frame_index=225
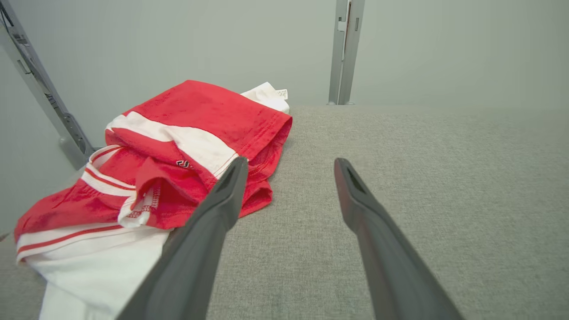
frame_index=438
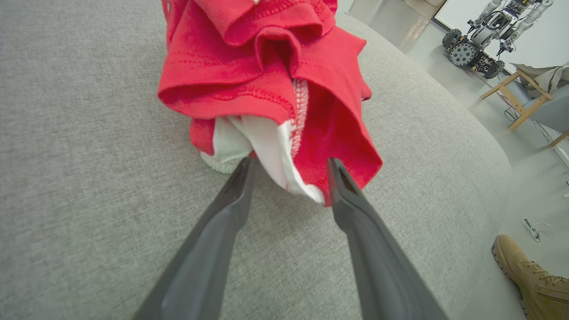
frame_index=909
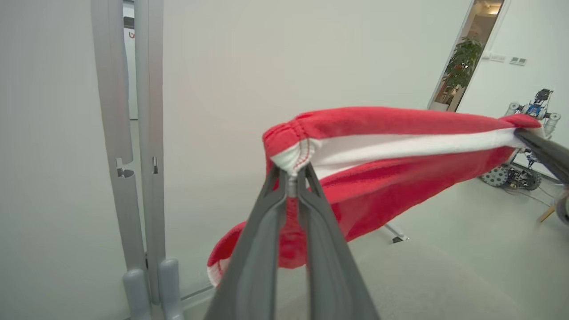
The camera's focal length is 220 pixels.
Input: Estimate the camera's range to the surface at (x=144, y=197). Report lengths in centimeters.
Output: The camera is separated from the surface at (x=144, y=197) by 39.8 cm.
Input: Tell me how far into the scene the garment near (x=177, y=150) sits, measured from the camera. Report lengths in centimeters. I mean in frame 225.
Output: The garment near (x=177, y=150) lies at roughly 24.1 cm from the camera.
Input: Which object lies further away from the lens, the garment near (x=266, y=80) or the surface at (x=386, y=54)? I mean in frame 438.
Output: Seen from the camera, of the garment near (x=266, y=80) and the surface at (x=386, y=54) the further one is the surface at (x=386, y=54).
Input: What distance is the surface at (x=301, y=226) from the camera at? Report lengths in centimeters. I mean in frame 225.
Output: The distance from the camera to the surface at (x=301, y=226) is 20.7 cm.
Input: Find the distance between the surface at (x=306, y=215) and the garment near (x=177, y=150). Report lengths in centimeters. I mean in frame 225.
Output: The straight-line distance between the surface at (x=306, y=215) and the garment near (x=177, y=150) is 15.8 cm.
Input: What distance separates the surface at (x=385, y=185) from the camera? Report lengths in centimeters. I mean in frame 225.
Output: Judging by eye, the surface at (x=385, y=185) is 24.1 cm from the camera.
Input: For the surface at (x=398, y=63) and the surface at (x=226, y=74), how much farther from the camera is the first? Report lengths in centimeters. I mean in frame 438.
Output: Along the depth axis, the surface at (x=398, y=63) lies beyond the surface at (x=226, y=74) by 28.2 cm.
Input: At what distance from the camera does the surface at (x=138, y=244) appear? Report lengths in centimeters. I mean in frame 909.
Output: In camera coordinates, the surface at (x=138, y=244) has a depth of 43.1 cm.
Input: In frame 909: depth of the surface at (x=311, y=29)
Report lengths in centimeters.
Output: Measured from the camera, the surface at (x=311, y=29) is 44.0 cm away.
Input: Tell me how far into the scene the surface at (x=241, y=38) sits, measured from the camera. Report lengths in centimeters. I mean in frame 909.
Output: The z-distance from the camera to the surface at (x=241, y=38) is 37.4 cm.
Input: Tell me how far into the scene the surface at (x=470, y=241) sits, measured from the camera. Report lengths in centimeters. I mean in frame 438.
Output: In camera coordinates, the surface at (x=470, y=241) has a depth of 20.2 cm.
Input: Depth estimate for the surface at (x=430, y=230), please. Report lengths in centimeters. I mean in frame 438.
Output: The surface at (x=430, y=230) has a depth from the camera of 17.9 cm.
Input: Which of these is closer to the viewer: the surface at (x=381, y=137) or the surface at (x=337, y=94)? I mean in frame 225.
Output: Of the surface at (x=381, y=137) and the surface at (x=337, y=94), the camera is closer to the surface at (x=381, y=137).
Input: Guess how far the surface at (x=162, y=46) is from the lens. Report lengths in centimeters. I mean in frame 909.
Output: The surface at (x=162, y=46) sits 31.7 cm from the camera.
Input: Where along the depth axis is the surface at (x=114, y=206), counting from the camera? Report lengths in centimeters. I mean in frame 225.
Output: The camera's distance to the surface at (x=114, y=206) comes out to 18.2 cm.
